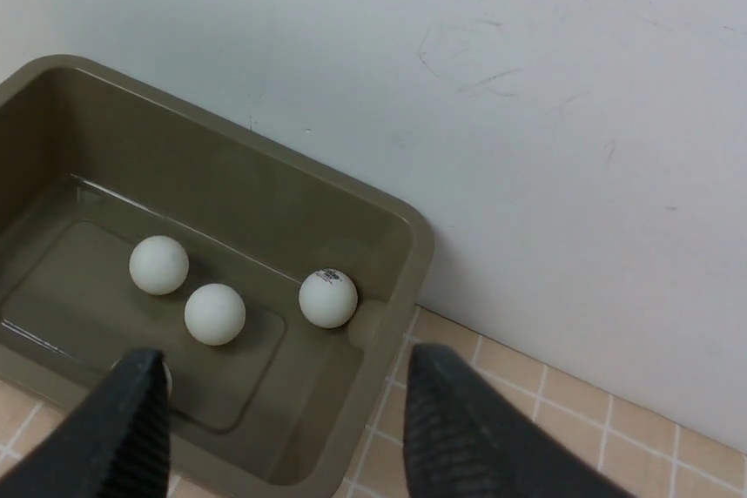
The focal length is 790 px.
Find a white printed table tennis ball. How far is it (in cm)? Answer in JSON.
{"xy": [216, 307], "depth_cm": 50.3}
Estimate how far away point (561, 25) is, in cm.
40.6
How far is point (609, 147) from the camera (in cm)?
44.0
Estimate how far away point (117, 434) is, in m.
0.09
